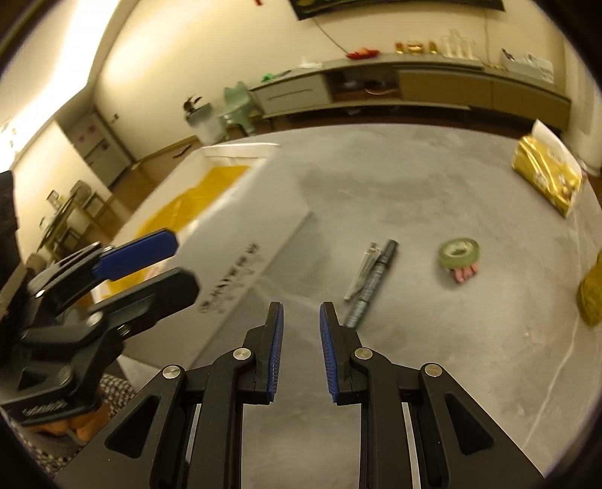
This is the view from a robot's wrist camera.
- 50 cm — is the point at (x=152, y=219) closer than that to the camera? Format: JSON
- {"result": true}
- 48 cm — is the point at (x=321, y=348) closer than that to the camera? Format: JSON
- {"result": true}
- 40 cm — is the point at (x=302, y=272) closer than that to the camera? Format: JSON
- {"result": true}
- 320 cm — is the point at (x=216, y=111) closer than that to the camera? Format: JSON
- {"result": true}
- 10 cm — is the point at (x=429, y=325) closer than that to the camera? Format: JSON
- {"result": false}
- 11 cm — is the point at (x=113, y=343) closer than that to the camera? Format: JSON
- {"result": true}
